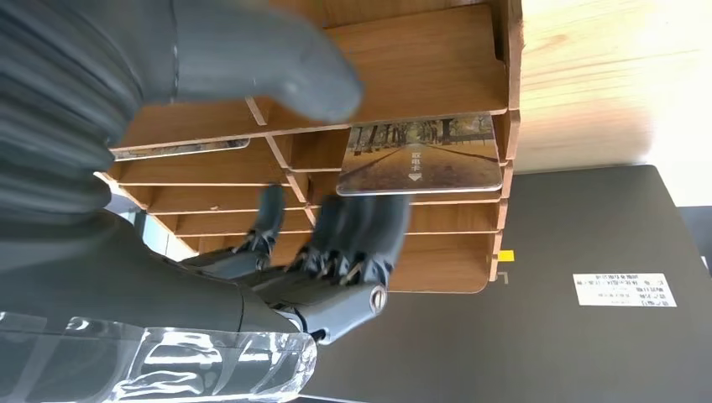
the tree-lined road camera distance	12.8 centimeters
